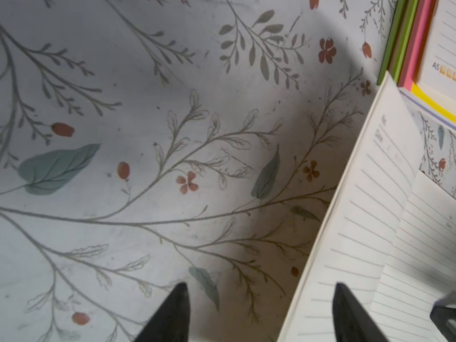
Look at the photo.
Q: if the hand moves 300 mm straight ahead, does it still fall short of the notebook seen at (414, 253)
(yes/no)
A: no
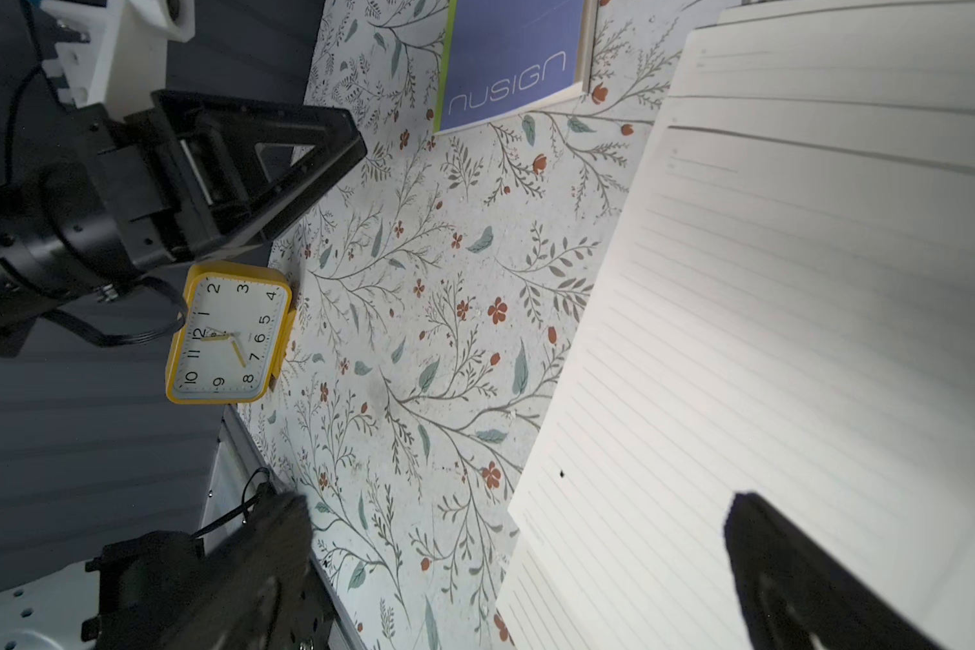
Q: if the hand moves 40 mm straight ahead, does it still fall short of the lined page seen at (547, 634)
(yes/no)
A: yes
